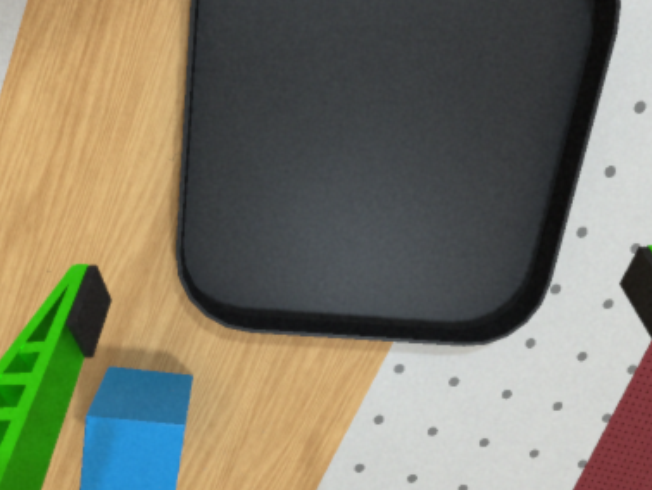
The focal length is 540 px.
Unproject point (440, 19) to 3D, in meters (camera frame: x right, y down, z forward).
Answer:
(0.064, -0.125, 0.302)

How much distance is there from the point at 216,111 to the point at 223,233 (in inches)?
2.83

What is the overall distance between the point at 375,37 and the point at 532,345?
0.23 metres

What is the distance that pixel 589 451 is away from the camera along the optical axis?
16.43 inches

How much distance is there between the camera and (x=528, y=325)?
376 mm

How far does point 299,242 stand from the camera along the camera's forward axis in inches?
13.01

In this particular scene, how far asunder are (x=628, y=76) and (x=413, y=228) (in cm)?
15.6

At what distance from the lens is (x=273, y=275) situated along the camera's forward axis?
1.098 ft

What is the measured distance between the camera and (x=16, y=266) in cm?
31.3

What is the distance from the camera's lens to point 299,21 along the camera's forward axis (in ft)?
0.95

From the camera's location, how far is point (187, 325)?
1.116 ft

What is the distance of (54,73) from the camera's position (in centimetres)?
28.4

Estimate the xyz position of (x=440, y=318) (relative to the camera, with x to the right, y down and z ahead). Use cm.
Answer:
(7.5, 4.8, 36.1)
